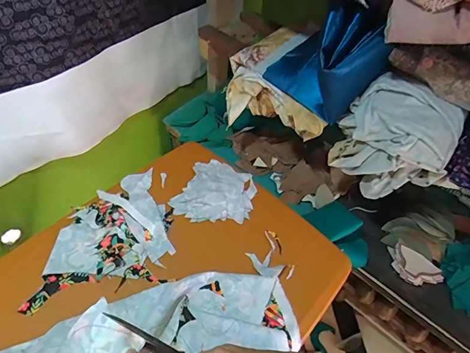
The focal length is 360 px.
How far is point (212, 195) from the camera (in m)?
0.763
